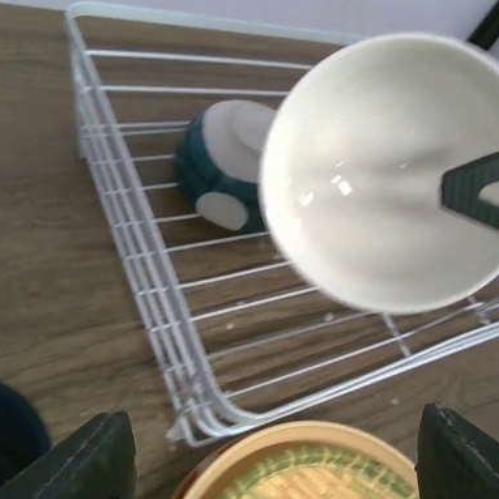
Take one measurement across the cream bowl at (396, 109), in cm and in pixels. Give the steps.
Real size ≈ 11.4 cm
Edge pixels: (370, 310), (422, 33)
Apparent size = √((422 − 370)² + (310 − 33)²) = 282 px
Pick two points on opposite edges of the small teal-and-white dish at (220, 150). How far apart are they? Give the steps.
Real size ≈ 9.9 cm
Edge pixels: (217, 224), (228, 100)
Apparent size = √((228 − 217)² + (224 − 100)²) = 124 px
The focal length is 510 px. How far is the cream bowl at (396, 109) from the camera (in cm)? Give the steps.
Distance = focal length × real size / apparent size = 510 × 11.4 / 282 = 20.6 cm
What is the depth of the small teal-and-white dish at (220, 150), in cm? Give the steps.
Distance = focal length × real size / apparent size = 510 × 9.9 / 124 = 40.7 cm
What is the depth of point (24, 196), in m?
0.380
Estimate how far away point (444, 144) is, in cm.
22.8
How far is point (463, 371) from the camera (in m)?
0.455
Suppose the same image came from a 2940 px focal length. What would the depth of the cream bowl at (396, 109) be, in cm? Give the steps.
Distance = focal length × real size / apparent size = 2940 × 11.4 / 282 = 118.9 cm
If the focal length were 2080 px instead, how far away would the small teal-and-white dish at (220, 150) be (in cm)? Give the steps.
Distance = focal length × real size / apparent size = 2080 × 9.9 / 124 = 166.1 cm
